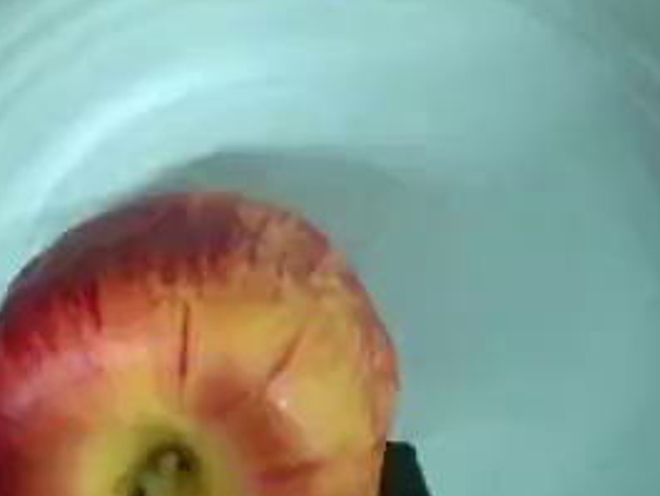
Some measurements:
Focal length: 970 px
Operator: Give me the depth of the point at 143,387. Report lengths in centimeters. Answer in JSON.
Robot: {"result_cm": 12.4}
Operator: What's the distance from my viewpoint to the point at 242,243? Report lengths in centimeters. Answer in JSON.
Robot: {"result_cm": 13.5}
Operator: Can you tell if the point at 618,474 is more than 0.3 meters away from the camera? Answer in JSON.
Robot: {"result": false}
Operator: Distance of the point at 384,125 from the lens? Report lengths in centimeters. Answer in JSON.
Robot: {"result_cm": 17.3}
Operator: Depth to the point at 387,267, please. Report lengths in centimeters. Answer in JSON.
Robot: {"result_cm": 18.1}
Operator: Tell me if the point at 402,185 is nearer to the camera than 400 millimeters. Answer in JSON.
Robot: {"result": true}
